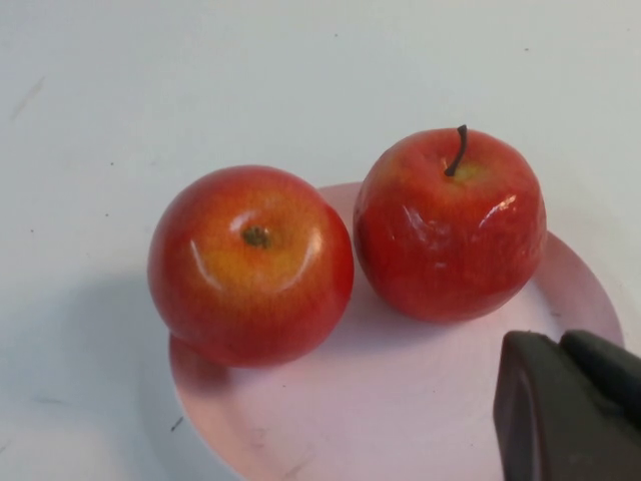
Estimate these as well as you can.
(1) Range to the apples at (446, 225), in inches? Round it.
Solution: Estimated at 7 inches.
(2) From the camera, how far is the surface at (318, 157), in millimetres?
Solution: 287 millimetres.
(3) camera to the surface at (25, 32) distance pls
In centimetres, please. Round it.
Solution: It's 36 centimetres away.
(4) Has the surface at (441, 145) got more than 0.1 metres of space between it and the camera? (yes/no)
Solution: yes
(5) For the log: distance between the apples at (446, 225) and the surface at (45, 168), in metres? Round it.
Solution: Approximately 0.20 metres.
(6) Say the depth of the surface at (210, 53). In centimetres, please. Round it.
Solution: Depth: 35 centimetres.
